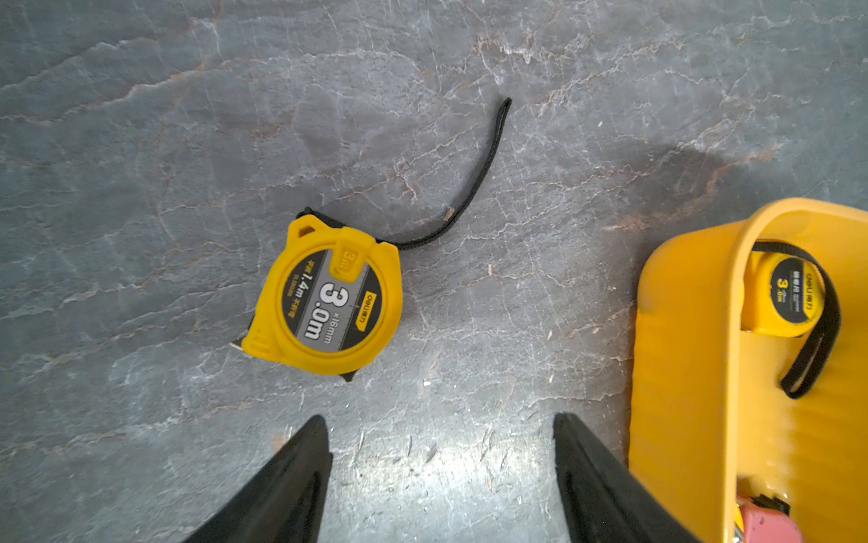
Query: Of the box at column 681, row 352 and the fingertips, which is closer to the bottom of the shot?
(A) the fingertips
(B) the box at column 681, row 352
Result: (A) the fingertips
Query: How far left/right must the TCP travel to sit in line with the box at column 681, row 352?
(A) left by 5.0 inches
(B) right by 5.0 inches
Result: (B) right by 5.0 inches
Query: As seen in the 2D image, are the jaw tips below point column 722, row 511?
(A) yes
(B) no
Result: (B) no
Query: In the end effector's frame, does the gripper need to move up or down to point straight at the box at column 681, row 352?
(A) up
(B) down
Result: (B) down
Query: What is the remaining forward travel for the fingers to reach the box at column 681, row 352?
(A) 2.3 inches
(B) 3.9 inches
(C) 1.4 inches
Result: (A) 2.3 inches
